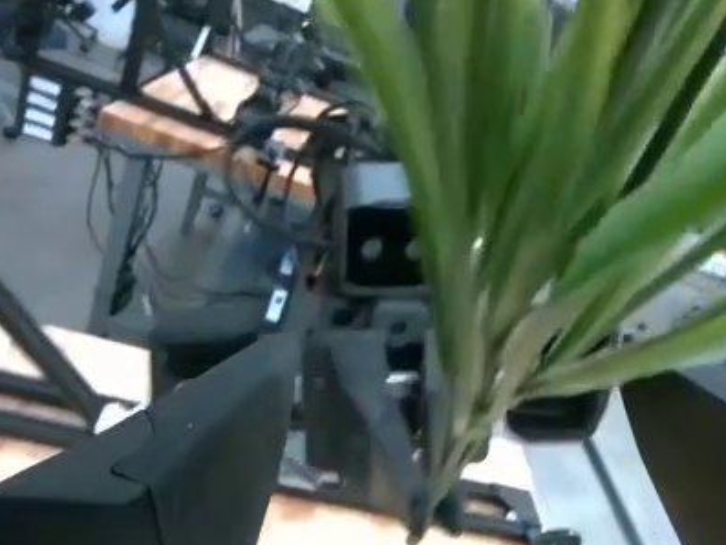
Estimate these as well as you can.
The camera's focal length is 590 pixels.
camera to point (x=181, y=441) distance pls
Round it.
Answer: 7 cm.
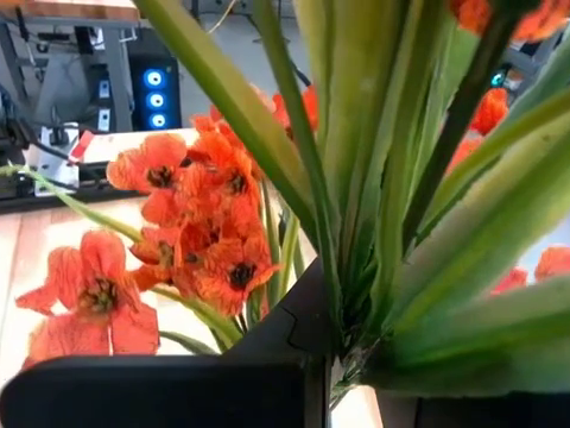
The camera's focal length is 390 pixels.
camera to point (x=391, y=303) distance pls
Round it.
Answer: 7 cm.
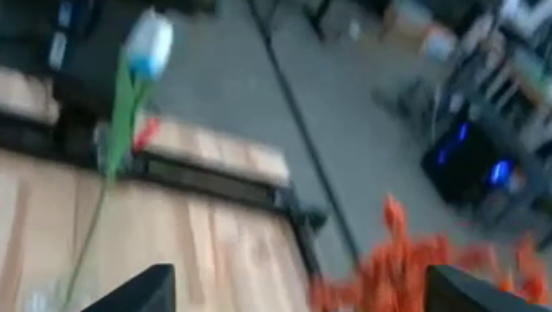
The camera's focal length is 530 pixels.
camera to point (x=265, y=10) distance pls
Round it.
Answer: 468 cm.
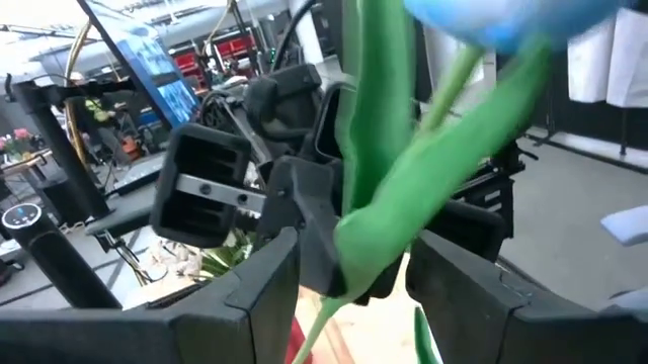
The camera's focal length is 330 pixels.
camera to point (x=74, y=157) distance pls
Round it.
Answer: 89 cm.
